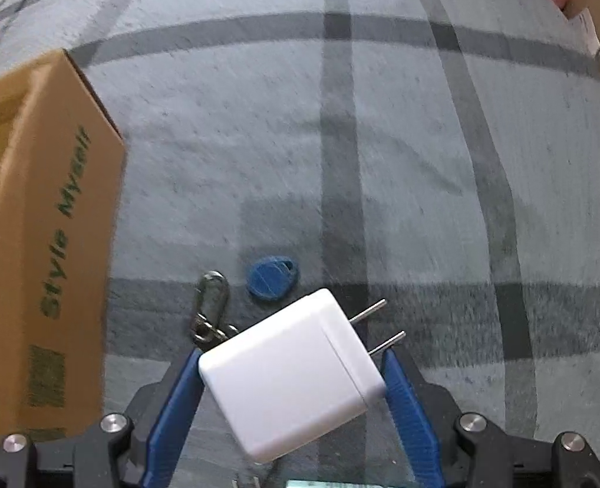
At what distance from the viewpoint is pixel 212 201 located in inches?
9.96

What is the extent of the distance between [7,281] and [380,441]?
8.58 inches

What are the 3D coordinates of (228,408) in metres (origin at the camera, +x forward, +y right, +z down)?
(0.104, -0.022, 0.051)

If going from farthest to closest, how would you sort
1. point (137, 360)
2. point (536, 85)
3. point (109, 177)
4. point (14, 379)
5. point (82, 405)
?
point (536, 85)
point (109, 177)
point (137, 360)
point (82, 405)
point (14, 379)

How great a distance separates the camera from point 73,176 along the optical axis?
0.19 m

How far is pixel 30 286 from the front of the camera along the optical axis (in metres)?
0.15

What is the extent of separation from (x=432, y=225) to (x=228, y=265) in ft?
0.46

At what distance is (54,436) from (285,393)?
14.3 cm

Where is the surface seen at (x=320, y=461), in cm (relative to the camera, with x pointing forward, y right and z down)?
(18.3, 1.3, 12.5)

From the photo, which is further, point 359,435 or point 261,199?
point 261,199

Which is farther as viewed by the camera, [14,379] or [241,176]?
[241,176]

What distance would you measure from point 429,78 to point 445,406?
301mm

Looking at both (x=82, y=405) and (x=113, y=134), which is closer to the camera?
(x=82, y=405)

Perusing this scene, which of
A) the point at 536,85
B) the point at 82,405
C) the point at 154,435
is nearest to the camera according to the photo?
the point at 154,435

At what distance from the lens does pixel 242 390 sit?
0.346 ft

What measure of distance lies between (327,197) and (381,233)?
0.04 m

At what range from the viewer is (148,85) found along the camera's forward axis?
307mm

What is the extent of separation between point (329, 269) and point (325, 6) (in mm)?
308

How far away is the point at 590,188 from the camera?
24.2 centimetres

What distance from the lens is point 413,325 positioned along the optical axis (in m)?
0.21

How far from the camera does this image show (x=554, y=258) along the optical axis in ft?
0.73

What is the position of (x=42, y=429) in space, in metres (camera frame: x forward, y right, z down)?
(0.132, -0.132, 0.093)

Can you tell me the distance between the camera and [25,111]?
0.15m
